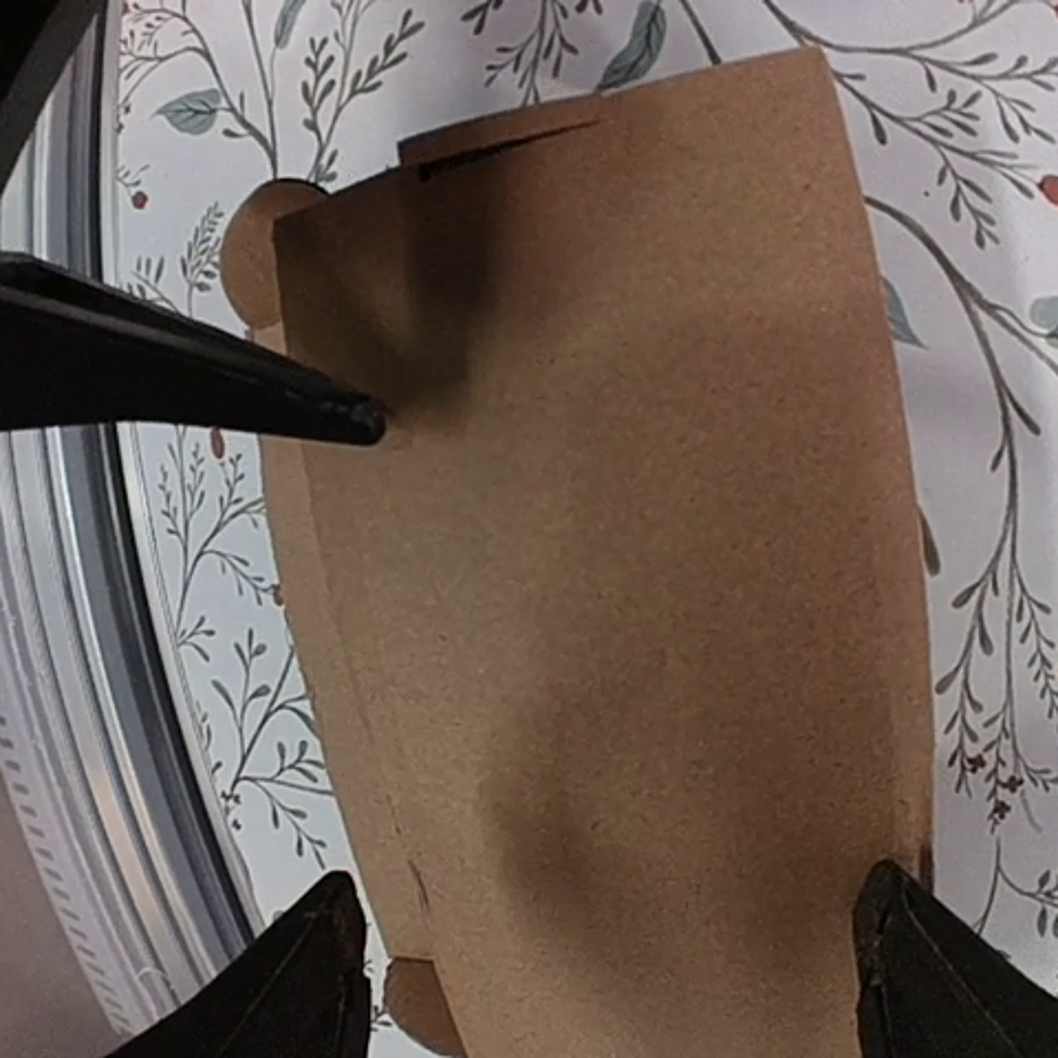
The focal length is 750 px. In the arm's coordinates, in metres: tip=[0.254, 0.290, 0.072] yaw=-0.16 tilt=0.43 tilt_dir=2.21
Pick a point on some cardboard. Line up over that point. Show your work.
Cardboard: pixel (609, 605)
Where the gripper would land: (633, 870)
Offset right in the picture ≈ -0.003 m
Offset up in the picture ≈ 0.041 m
Picture right, in the arm's axes = (cos(yaw), sin(yaw)) = (cos(-0.16), sin(-0.16)) = (0.987, -0.159)
Picture up, in the arm's axes = (-sin(yaw), cos(yaw)) = (0.159, 0.987)
Move = offset right * picture right + offset up * picture up = -0.003 * (0.987, -0.159) + 0.041 * (0.159, 0.987) = (0.004, 0.041) m
New position = tip + move = (0.254, 0.290) + (0.004, 0.041) = (0.258, 0.331) m
Length of the move = sqrt(0.004^2 + 0.041^2) = 0.041 m
Already lined up (within 0.02 m)? 0.041 >= 0.02, so no
